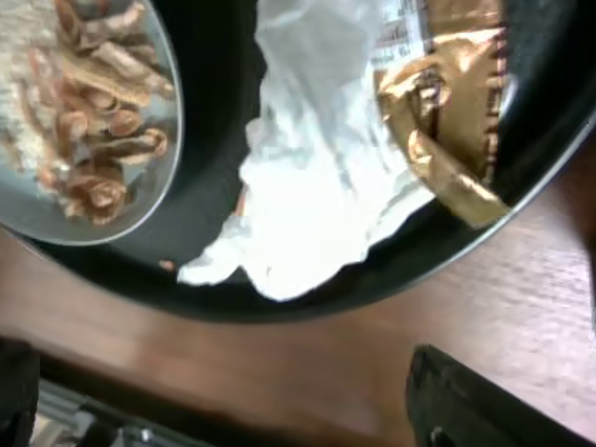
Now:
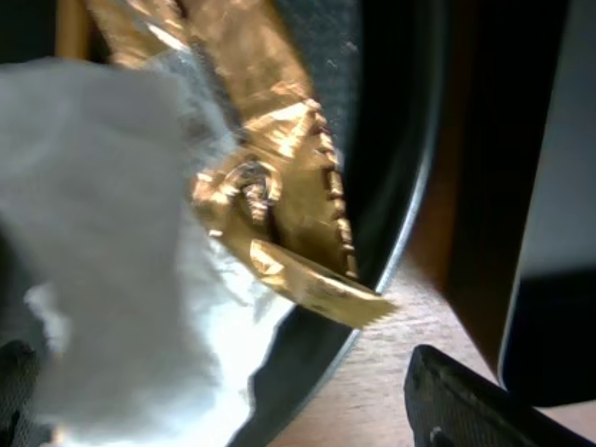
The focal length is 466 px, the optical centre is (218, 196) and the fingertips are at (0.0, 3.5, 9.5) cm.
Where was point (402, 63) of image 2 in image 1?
out of view
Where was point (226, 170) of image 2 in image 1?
[411, 71]
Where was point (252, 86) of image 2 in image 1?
[452, 8]
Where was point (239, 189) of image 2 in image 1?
[416, 88]
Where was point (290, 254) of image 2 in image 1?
[439, 148]
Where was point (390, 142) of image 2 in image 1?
[572, 88]
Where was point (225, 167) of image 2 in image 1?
[410, 69]
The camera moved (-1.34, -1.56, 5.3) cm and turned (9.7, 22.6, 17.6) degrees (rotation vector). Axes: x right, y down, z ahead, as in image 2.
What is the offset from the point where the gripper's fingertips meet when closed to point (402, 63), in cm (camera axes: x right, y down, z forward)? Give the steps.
Same point in image 1: out of view, so can't triangulate
Depth by eye ≈ 13.7 cm
Right of the camera = (x - centre x) × depth / focal length = (402 - 218) × 13.7 / 466 = 5.4 cm
Down from the camera = (y - centre y) × depth / focal length = (63 - 196) × 13.7 / 466 = -3.9 cm
Offset = (right, down, depth) - fingertips = (5.4, -3.9, 13.7) - (0.0, 3.5, 9.5) = (5.4, -7.4, 4.2) cm
Would the fingertips close on that exact spot? no
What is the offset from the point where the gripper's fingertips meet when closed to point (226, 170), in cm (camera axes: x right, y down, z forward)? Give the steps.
Same point in image 1: (411, 71)
Lens distortion: small
Corrected for the turn = (411, 71) rotated by (-9.7, -22.6, -17.6) degrees = (186, 137)
Disparity in x = 186 - 226 = -40 px
Pixels from centre = 186 - 218 = -32 px
Depth = (focal length × move right - pixels from centre × move ahead) / disparity = (466 × (-1.34) - (-32) × 5.3) / (-40) = (-624.44 - (-169.6)) / (-40) = -454.84 / (-40) = 11.4 cm
Right of the camera = (x - centre x) × depth / focal length = (226 - 218) × 11.4 / 466 = 0.2 cm
Down from the camera = (y - centre y) × depth / focal length = (170 - 196) × 11.4 / 466 = -0.6 cm
Offset = (right, down, depth) - fingertips = (0.2, -0.6, 11.4) - (0.0, 3.5, 9.5) = (0.2, -4.1, 1.9) cm
Would the fingertips close on that exact spot? no
